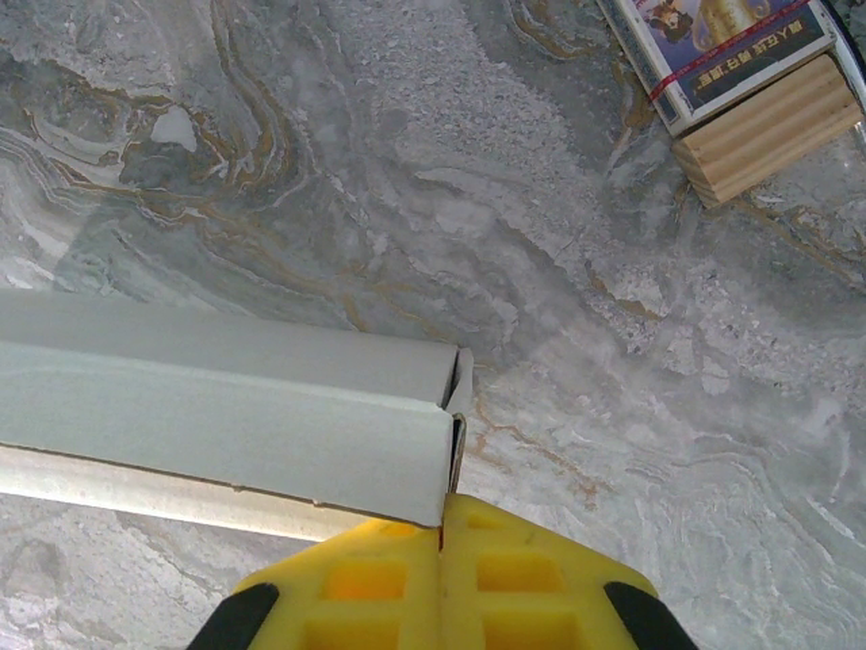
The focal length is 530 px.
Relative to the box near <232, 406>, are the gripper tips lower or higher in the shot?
lower
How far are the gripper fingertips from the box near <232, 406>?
4 cm
